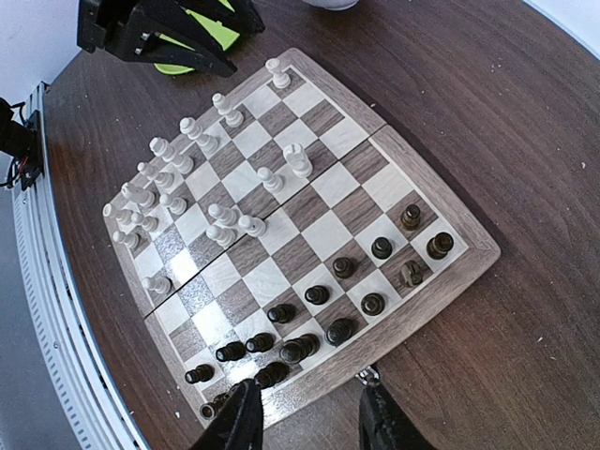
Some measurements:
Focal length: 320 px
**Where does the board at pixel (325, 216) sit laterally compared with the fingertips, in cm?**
That's 1.4 cm to the right.

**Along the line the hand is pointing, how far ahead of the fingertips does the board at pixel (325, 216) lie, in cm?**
17.0 cm ahead.

